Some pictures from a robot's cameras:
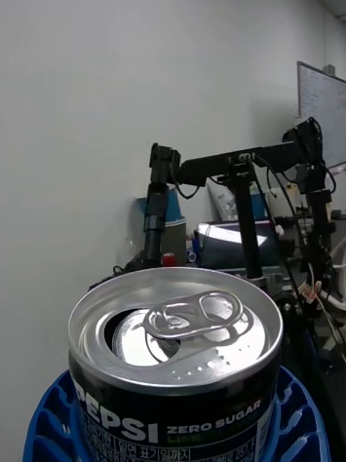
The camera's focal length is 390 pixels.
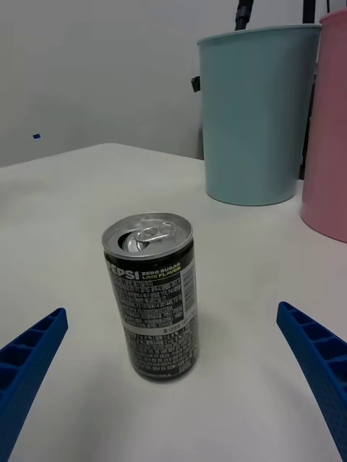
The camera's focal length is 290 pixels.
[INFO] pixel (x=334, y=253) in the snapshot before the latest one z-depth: 1.93 meters
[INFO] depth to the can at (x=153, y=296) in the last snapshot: 0.15 meters
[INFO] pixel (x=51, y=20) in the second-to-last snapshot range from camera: 1.49 meters
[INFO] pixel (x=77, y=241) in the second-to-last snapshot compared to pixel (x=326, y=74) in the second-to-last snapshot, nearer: pixel (x=77, y=241) in the second-to-last snapshot
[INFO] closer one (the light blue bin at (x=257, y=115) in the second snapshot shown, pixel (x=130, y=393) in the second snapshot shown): pixel (x=130, y=393) in the second snapshot shown
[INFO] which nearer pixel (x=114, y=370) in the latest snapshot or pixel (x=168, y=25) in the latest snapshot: pixel (x=114, y=370) in the latest snapshot
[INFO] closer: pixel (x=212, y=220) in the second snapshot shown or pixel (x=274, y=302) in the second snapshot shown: pixel (x=274, y=302) in the second snapshot shown
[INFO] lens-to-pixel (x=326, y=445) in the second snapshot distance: 0.15 meters
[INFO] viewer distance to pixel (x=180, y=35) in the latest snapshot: 1.60 meters
